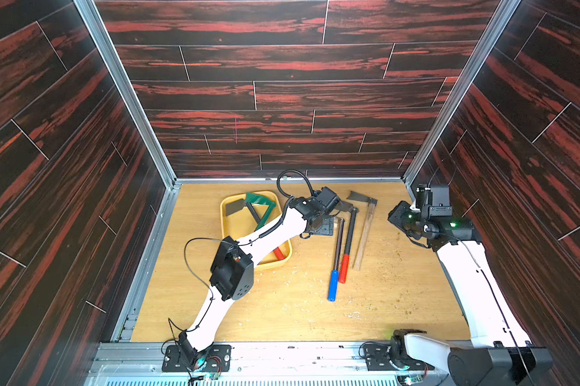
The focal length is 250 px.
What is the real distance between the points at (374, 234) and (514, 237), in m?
0.43
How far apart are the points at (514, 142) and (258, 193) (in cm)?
85.9
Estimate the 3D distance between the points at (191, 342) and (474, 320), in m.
0.62
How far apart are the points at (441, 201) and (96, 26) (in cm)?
105.2
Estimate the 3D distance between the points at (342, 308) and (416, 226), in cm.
41.2
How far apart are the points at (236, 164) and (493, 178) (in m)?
0.96
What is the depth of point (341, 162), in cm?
119.6
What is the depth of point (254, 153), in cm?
113.2
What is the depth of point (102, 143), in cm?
79.4
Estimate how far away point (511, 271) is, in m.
0.71
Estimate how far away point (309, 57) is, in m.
0.80
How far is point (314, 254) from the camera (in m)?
0.98
